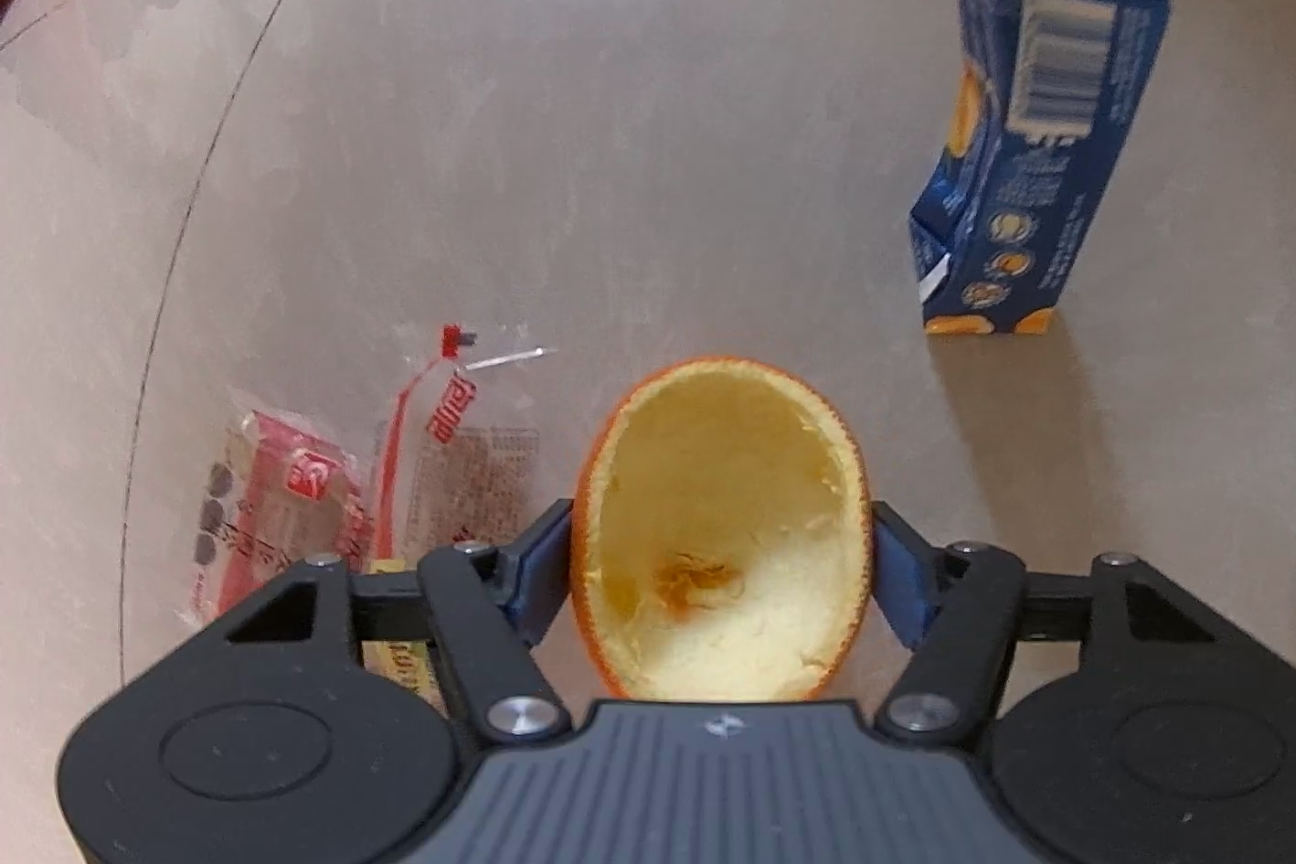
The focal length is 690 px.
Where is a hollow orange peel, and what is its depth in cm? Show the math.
Pixel: (723, 535)
Opposite edges: (573, 529), (870, 529)
Size in pixels = 870 − 573 = 297 px
Real size ≈ 5.7 cm
Distance from the camera = focal length × real size / size in pixels = 690 × 5.7 / 297 = 13.2 cm
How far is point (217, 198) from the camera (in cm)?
25.3
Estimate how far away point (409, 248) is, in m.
0.237
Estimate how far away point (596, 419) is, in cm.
21.7
